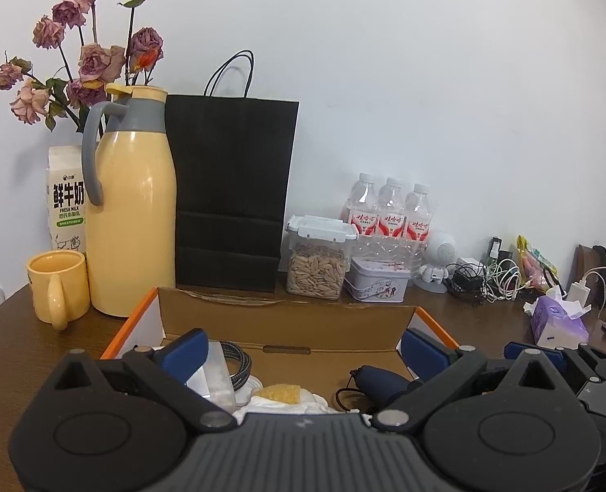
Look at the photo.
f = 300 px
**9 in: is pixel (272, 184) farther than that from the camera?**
yes

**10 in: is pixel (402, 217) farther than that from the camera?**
yes

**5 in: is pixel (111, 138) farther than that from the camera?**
yes

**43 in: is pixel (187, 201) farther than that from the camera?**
no

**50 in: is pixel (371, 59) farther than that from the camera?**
no

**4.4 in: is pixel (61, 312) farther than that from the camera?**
yes

